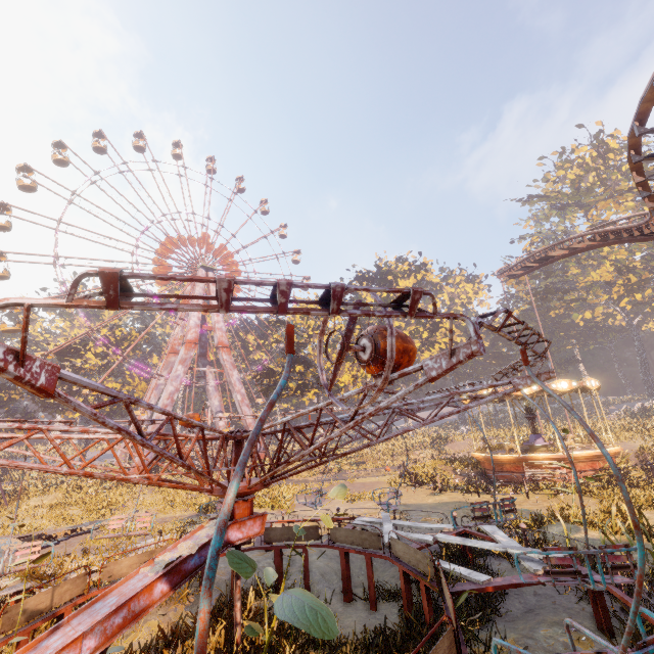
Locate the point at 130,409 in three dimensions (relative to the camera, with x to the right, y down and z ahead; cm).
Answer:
(-149, 62, 247)

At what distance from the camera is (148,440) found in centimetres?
272

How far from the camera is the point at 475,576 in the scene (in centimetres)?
561

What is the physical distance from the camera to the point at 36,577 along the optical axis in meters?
6.91

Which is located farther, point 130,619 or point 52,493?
point 52,493

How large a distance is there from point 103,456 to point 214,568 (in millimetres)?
71192

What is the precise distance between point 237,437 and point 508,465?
1866 cm

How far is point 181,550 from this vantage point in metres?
4.79

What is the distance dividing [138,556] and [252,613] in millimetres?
2866

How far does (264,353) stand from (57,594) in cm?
6983

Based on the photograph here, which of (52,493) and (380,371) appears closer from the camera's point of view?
(380,371)

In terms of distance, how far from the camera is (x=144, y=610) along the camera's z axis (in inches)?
160

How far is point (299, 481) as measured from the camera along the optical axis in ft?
94.3

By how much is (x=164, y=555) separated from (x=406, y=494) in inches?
596

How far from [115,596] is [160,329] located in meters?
78.6

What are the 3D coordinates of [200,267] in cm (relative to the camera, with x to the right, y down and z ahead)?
(-1772, -839, 4591)

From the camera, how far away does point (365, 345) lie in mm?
2836

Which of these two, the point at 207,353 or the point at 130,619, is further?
the point at 207,353

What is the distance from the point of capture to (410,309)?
1998mm

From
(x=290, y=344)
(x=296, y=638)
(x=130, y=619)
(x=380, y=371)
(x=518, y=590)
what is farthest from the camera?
(x=518, y=590)

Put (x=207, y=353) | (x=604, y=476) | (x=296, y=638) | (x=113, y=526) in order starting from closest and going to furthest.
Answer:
(x=296, y=638) → (x=113, y=526) → (x=604, y=476) → (x=207, y=353)

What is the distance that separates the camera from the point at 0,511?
865 inches

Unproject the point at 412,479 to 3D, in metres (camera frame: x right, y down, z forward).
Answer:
(4.85, 8.69, 18.59)
